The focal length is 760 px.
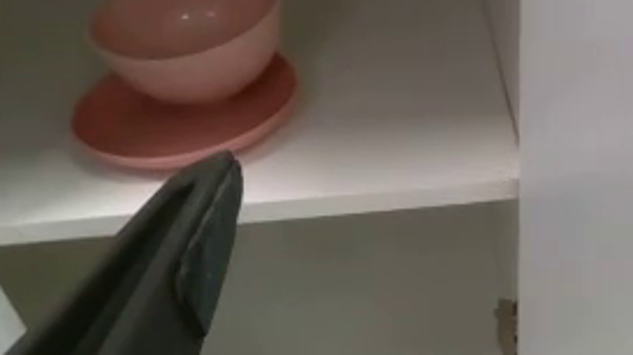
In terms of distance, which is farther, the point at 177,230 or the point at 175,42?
the point at 175,42

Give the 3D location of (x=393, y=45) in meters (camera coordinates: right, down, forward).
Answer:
(0.063, -0.110, 0.636)

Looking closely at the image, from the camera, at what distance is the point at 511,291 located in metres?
0.628

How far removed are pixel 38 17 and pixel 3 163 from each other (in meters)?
0.229

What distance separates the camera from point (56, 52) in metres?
0.719

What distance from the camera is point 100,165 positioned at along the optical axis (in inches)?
22.94

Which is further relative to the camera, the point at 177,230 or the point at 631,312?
the point at 631,312

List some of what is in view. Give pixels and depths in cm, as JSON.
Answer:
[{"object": "pink bowl", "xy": [188, 22], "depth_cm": 64.9}, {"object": "red plate", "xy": [184, 126], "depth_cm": 57.9}]

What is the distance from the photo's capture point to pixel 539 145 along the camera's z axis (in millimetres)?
438

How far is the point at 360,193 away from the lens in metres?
0.514

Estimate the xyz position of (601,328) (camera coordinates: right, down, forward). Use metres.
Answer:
(0.151, 0.081, 0.382)

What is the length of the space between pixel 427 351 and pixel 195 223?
64.9 centimetres

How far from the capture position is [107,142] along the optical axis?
22.98 inches

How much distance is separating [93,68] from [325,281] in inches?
12.04

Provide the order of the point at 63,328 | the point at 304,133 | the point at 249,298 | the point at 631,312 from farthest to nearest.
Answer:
the point at 249,298, the point at 304,133, the point at 631,312, the point at 63,328

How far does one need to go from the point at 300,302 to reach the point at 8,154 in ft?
1.033

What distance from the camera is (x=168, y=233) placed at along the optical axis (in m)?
0.111

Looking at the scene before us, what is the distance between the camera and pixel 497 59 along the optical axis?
58.4 cm
